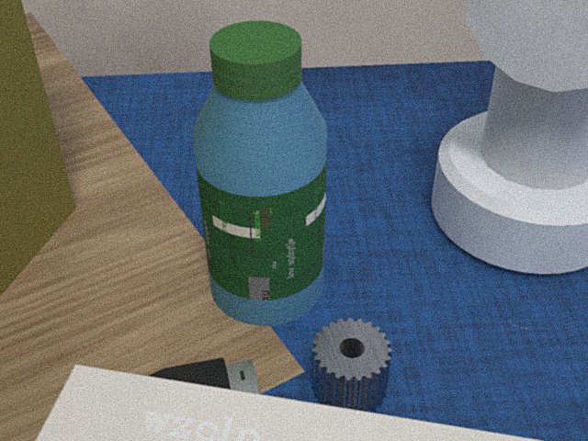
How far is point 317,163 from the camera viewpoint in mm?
255

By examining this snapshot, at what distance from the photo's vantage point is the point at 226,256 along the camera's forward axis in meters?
0.275

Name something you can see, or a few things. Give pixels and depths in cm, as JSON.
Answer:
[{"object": "bottle", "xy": [261, 176], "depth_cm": 24.5}]

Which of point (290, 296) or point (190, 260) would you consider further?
point (190, 260)

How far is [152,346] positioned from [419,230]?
131 mm

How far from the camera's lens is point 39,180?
31.8 centimetres

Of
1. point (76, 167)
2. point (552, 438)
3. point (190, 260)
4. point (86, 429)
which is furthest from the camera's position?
point (76, 167)

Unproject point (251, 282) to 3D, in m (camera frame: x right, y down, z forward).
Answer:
(-0.016, 0.023, 0.278)

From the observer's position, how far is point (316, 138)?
0.251 metres

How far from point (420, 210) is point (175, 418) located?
0.186 metres

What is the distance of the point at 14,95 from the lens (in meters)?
0.290

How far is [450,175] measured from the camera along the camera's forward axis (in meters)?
0.315

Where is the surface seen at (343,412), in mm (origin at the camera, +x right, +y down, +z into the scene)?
(13, 51, 196)

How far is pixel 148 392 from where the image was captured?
7.92 inches

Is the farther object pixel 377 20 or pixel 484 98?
pixel 377 20

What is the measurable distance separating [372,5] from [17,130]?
45.1cm

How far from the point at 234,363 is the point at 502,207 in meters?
0.123

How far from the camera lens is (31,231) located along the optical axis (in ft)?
1.048
